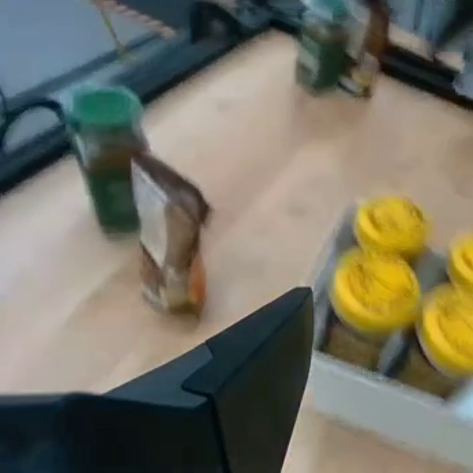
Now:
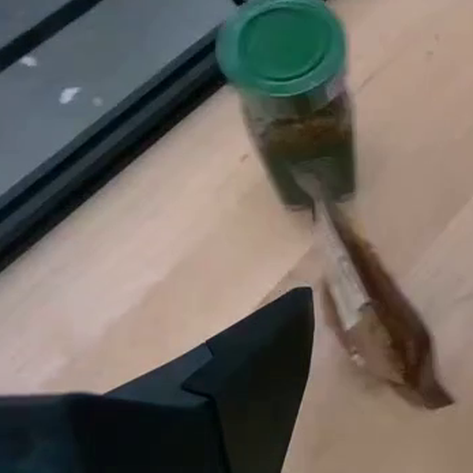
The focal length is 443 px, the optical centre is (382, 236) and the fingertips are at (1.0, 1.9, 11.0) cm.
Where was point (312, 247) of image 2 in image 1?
[121, 265]
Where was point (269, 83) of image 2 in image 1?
[97, 121]
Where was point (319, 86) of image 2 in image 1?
[127, 122]
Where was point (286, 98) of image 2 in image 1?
[107, 129]
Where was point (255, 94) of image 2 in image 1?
[88, 132]
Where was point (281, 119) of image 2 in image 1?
[105, 145]
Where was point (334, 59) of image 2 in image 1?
[134, 110]
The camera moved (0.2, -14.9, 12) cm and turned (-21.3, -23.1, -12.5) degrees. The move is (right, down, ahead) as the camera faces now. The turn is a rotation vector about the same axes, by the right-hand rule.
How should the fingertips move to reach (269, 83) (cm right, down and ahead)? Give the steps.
Same point in image 1: (97, 121)
Lens distortion: small
With the camera's turn undone = (97, 121) rotated by (21.3, 23.1, 12.5) degrees = (326, -94)
Shift in y = -94 - 83 = -177 px
Pixels from centre = -94 - 236 = -330 px
Depth = (focal length × move down - pixels from centre × move ahead) / shift = (443 × (-14.9) - (-330) × 12) / (-177) = (-6600.7 - (-3960)) / (-177) = -2640.7 / (-177) = 14.9 cm
Right of the camera = (x - centre x) × depth / focal length = (269 - 382) × 14.9 / 443 = -3.8 cm
Down from the camera = (y - centre y) × depth / focal length = (83 - 236) × 14.9 / 443 = -5.1 cm
Offset = (right, down, depth) - fingertips = (-3.8, -5.1, 14.9) - (1.0, 1.9, 11.0) = (-4.8, -7.0, 3.9) cm
Would the fingertips close on that exact spot? no
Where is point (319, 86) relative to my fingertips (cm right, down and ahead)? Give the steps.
Same point in image 1: (127, 122)
Lens distortion: small
With the camera's turn undone = (127, 122) rotated by (21.3, 23.1, 12.5) degrees = (353, -92)
Shift in y = -92 - 86 = -178 px
Pixels from centre = -92 - 236 = -328 px
Depth = (focal length × move down - pixels from centre × move ahead) / shift = (443 × (-14.9) - (-328) × 12) / (-178) = (-6600.7 - (-3936)) / (-178) = -2664.7 / (-178) = 15.0 cm
Right of the camera = (x - centre x) × depth / focal length = (319 - 382) × 15.0 / 443 = -2.1 cm
Down from the camera = (y - centre y) × depth / focal length = (86 - 236) × 15.0 / 443 = -5.1 cm
Offset = (right, down, depth) - fingertips = (-2.1, -5.1, 15.0) - (1.0, 1.9, 11.0) = (-3.1, -7.0, 4.0) cm
Would the fingertips close on that exact spot? no
